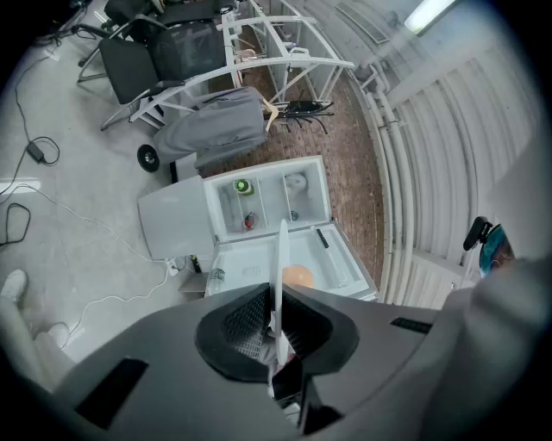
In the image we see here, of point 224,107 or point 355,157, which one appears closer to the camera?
point 224,107

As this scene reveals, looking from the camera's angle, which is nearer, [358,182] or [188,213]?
[188,213]

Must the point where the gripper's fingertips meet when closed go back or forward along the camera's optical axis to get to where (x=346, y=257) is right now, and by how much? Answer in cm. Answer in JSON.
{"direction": "forward", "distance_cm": 47.4}

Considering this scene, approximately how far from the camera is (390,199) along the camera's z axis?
54.05 inches

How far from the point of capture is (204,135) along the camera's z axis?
0.791 m

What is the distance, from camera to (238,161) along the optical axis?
4.269 feet

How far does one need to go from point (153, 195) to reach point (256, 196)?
2.877ft

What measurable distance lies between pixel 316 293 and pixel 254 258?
0.642 meters

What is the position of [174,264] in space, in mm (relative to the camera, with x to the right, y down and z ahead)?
(-961, 432, 1046)

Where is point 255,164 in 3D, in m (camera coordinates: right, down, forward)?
(-0.196, -0.602, 1.332)

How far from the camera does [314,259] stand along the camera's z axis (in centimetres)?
62.2

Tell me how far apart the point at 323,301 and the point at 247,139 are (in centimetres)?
108.3

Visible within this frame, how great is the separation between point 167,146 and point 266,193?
952mm

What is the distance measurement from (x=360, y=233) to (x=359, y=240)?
0.325 ft

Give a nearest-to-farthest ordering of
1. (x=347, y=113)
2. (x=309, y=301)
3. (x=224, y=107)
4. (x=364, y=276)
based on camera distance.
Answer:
(x=309, y=301) < (x=364, y=276) < (x=224, y=107) < (x=347, y=113)

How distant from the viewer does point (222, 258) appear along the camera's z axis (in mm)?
706

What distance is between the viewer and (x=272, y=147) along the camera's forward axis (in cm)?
133.5

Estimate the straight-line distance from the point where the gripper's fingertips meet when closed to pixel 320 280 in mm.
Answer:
513

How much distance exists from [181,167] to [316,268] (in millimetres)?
1630

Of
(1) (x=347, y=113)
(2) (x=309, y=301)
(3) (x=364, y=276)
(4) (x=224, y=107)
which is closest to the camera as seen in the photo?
(2) (x=309, y=301)

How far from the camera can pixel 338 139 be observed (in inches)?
53.24

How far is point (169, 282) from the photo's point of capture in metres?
0.938

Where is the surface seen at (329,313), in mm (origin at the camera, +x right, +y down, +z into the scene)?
(29, 49, 56)

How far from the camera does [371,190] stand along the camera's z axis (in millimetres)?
1468

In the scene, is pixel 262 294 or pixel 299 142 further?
pixel 299 142

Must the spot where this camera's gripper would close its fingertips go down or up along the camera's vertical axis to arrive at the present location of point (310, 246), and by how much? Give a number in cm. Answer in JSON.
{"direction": "down", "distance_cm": 9.1}

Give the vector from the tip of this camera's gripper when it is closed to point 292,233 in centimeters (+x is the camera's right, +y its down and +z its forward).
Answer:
(10.3, 2.5, 64.1)
